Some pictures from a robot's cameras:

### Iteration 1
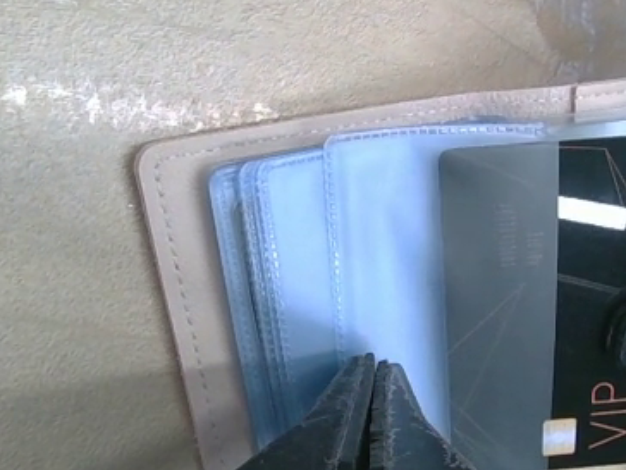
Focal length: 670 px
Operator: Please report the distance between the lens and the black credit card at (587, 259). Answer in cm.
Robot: The black credit card at (587, 259) sits 14.4 cm from the camera.

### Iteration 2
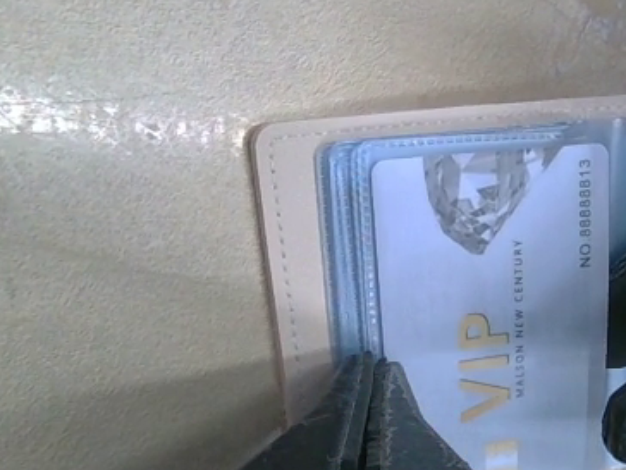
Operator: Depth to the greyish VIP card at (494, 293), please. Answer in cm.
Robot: The distance from the camera to the greyish VIP card at (494, 293) is 14.7 cm.

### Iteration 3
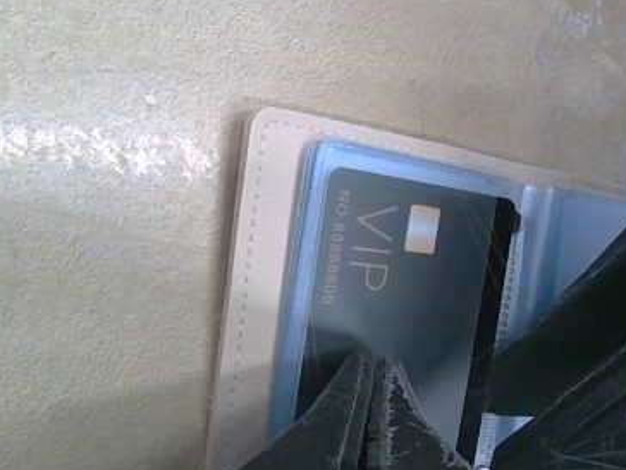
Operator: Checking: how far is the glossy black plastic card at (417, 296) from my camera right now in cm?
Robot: The camera's distance to the glossy black plastic card at (417, 296) comes out to 16.5 cm.
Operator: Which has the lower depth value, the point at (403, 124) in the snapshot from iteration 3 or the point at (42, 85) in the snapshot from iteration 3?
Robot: The point at (403, 124) in the snapshot from iteration 3 and the point at (42, 85) in the snapshot from iteration 3 differ in depth, and the closer of them is the point at (42, 85) in the snapshot from iteration 3.
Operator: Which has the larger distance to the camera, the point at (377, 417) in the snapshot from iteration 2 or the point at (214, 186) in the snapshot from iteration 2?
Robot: Comparing how far the point at (377, 417) in the snapshot from iteration 2 and the point at (214, 186) in the snapshot from iteration 2 are from the camera, the farther is the point at (214, 186) in the snapshot from iteration 2.

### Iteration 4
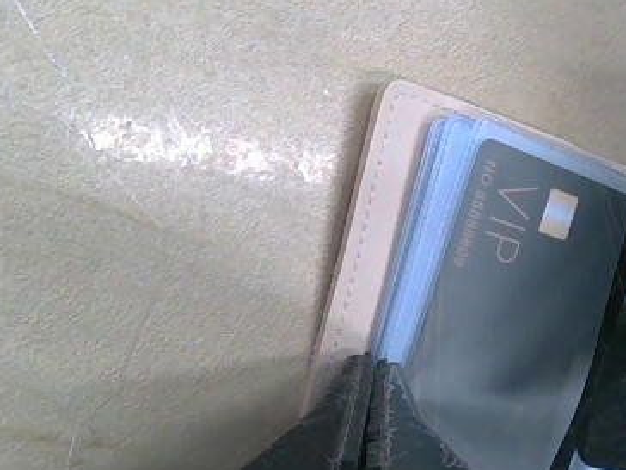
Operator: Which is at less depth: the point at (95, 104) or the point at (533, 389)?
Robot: Checking the point at (95, 104) against the point at (533, 389), the one with less depth is the point at (95, 104).

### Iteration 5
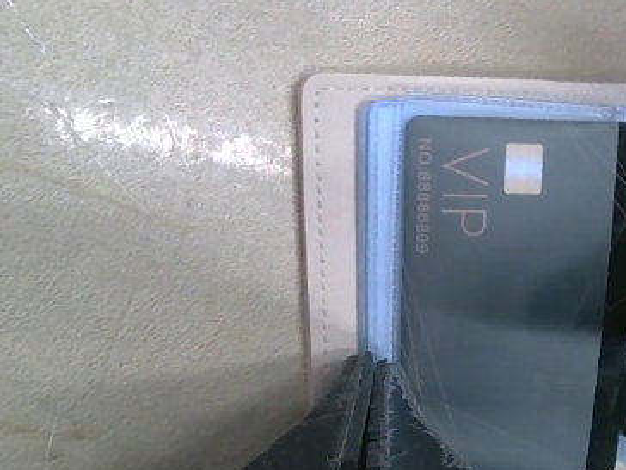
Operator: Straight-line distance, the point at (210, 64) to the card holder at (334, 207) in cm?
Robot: The distance of the point at (210, 64) from the card holder at (334, 207) is about 3.8 cm.
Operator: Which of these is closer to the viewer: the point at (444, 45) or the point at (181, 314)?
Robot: The point at (444, 45) and the point at (181, 314) differ in depth, and the closer of them is the point at (181, 314).
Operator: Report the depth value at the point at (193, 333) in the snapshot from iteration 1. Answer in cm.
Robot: The distance from the camera to the point at (193, 333) in the snapshot from iteration 1 is 14.2 cm.
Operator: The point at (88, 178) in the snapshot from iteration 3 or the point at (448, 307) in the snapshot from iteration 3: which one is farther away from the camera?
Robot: Comparing the point at (448, 307) in the snapshot from iteration 3 and the point at (88, 178) in the snapshot from iteration 3, the more distant object is the point at (448, 307) in the snapshot from iteration 3.
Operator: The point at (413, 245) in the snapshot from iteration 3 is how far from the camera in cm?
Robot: In camera coordinates, the point at (413, 245) in the snapshot from iteration 3 has a depth of 16.4 cm.
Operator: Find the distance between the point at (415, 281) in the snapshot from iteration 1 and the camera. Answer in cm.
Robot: By my estimate, the point at (415, 281) in the snapshot from iteration 1 is 14.7 cm from the camera.
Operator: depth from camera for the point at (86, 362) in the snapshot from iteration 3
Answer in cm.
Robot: By my estimate, the point at (86, 362) in the snapshot from iteration 3 is 13.1 cm from the camera.
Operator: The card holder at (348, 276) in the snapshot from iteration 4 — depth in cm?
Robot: The range from the camera to the card holder at (348, 276) in the snapshot from iteration 4 is 14.8 cm.
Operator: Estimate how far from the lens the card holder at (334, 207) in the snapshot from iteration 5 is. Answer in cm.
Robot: The card holder at (334, 207) in the snapshot from iteration 5 appears at a camera distance of 14.7 cm.
